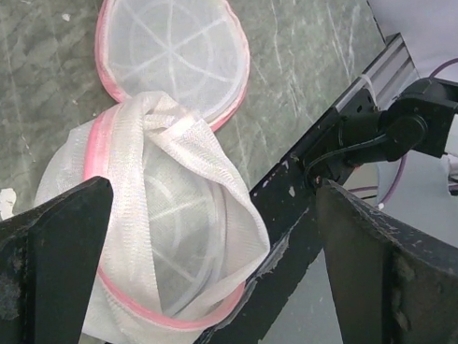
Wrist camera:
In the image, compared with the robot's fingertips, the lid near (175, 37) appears higher.
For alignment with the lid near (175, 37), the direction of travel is left.
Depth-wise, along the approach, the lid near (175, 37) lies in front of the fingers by 22.9 cm.
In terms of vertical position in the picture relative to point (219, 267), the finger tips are further up.
